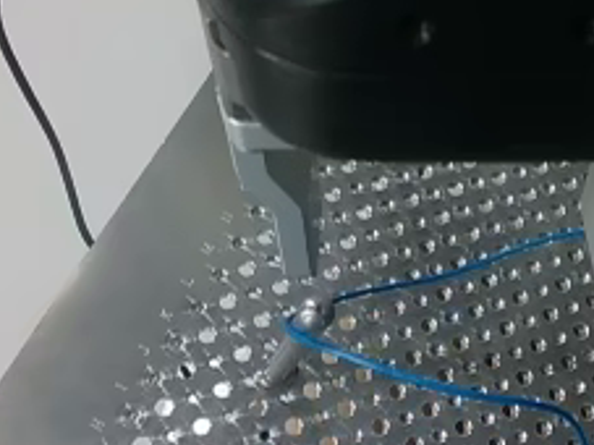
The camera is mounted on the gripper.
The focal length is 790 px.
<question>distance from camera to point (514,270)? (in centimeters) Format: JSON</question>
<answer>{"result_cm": 44.1}</answer>
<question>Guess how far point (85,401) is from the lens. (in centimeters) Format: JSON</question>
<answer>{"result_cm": 39.6}</answer>
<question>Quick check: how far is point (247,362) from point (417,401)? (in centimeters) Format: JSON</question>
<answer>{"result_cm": 9.1}</answer>
